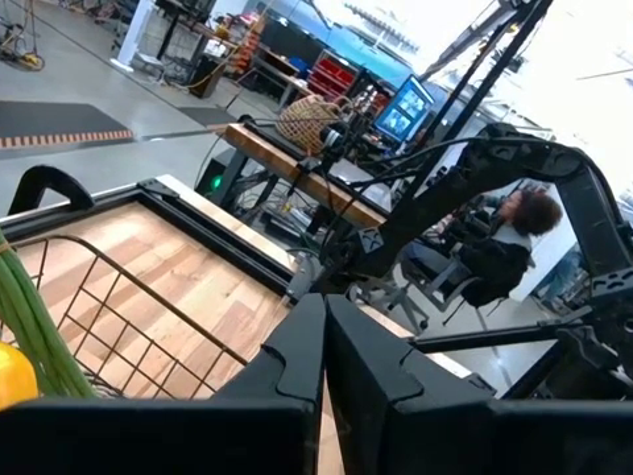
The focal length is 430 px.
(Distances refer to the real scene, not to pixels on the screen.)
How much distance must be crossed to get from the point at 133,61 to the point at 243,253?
17.065 feet

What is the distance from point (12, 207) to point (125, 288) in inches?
8.82

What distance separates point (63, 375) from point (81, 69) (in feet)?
15.553

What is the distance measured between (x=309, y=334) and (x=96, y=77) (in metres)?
4.935

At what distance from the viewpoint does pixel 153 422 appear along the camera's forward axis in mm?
34

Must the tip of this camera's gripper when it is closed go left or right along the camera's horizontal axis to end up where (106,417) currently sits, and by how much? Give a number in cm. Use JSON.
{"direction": "left", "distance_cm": 2.1}

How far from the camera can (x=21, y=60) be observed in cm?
337.0

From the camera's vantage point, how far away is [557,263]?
4.553 m

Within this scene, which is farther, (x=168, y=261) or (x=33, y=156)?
(x=33, y=156)

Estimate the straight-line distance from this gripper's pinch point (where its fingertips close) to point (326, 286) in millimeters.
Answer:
610

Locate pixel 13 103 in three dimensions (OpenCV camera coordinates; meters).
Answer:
(-2.025, -0.896, 2.721)

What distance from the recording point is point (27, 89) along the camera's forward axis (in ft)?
9.935

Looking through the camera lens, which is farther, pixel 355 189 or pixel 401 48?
pixel 401 48

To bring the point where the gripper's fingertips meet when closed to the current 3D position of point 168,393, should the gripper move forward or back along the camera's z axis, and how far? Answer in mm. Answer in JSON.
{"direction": "forward", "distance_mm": 309}

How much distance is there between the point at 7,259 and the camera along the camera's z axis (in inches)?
9.86

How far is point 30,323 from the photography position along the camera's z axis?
9.96 inches

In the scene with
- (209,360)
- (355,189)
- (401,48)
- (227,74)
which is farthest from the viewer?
(227,74)

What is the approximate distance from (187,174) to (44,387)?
10.814ft

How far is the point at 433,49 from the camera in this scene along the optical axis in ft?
15.828

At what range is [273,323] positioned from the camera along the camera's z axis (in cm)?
63.9

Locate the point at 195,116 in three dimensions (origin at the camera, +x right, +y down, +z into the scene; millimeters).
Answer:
(-1396, -1391, 4854)

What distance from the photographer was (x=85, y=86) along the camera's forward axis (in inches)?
147.67

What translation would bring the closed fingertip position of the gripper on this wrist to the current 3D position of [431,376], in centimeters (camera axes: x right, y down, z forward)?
(1.4, 0.1, -4.4)

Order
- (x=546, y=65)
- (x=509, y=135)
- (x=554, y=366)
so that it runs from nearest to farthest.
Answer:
(x=509, y=135) → (x=554, y=366) → (x=546, y=65)

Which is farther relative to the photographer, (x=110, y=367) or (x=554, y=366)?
(x=554, y=366)

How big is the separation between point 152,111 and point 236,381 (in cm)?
466.0

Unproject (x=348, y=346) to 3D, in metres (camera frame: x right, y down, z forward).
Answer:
(0.006, 0.020, 0.080)
